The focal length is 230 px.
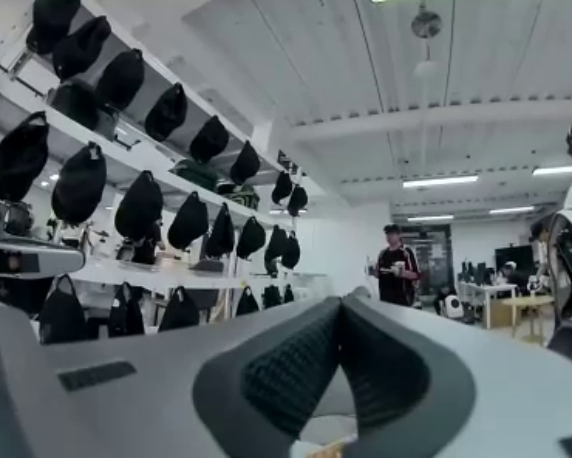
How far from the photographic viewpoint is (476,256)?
3982 mm

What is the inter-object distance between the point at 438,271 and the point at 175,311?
5057 mm

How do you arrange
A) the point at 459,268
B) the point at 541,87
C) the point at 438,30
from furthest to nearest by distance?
the point at 459,268, the point at 541,87, the point at 438,30

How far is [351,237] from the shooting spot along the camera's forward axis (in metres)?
4.821

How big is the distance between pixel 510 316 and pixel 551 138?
3132 mm

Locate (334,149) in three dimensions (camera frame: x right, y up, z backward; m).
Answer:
(0.696, 1.167, -3.245)

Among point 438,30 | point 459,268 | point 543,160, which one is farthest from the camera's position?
point 459,268

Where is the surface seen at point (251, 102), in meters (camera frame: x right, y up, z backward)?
(-0.390, 1.228, -2.140)

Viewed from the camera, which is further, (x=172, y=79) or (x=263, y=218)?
(x=263, y=218)

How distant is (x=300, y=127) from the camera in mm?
2783

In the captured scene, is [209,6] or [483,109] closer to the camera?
[209,6]

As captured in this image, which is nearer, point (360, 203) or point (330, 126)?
point (330, 126)

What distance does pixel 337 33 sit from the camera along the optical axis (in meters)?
1.416

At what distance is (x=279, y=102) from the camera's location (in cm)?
242.5

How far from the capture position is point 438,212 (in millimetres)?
4219

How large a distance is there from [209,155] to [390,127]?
2045 millimetres

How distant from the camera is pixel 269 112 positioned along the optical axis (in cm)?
240.4

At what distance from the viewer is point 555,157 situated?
2.100m

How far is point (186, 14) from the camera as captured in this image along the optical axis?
50.70 inches

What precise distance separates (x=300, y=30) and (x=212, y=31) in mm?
766

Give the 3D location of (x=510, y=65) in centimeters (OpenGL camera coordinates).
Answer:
(197.1, 141.2, -114.1)

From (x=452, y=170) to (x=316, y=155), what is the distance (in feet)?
7.875

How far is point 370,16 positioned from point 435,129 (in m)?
1.749
